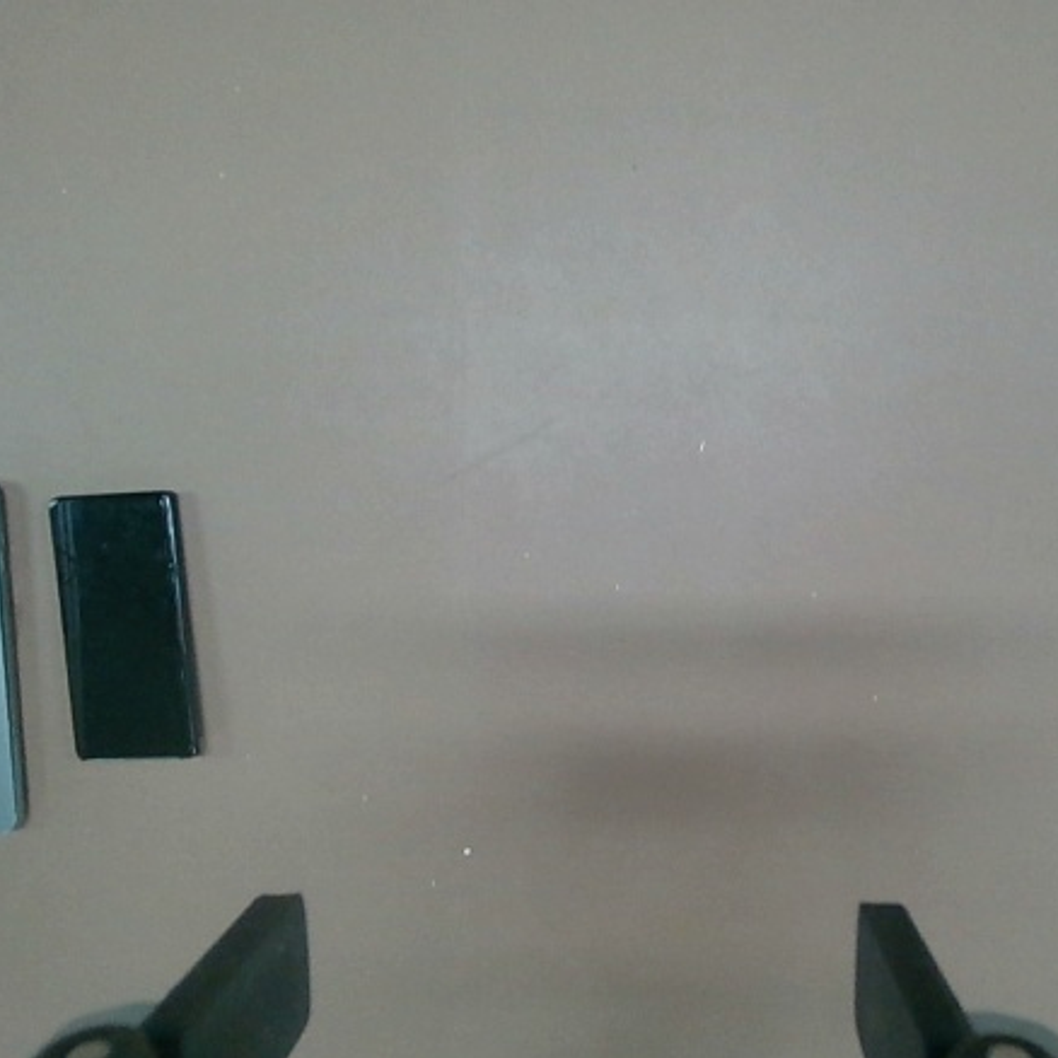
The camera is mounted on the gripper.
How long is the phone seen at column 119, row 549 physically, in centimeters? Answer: 15.5 centimetres
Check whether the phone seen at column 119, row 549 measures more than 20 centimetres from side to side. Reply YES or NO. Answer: NO
